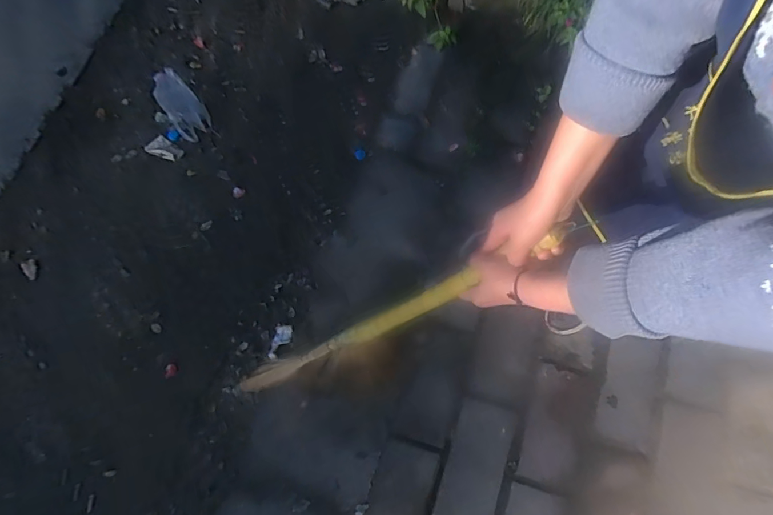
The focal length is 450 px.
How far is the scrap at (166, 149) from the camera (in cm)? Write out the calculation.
Opposite edges: (151, 140), (178, 159)
Physical span: about 10.0 cm
Span in the image = sqrt((178 - 151)^2 + (159 - 140)^2) = 33 px
Distance from the camera = focal length * physical span / span in the image = 450 * 10.0 / 33 = 136.4 cm
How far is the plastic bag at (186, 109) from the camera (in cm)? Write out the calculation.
Opposite edges: (158, 72), (204, 132)
Physical span: about 23.6 cm
Span in the image = sqrt((204 - 158)^2 + (132 - 72)^2) = 76 px
Distance from the camera = focal length * physical span / span in the image = 450 * 23.6 / 76 = 139.7 cm
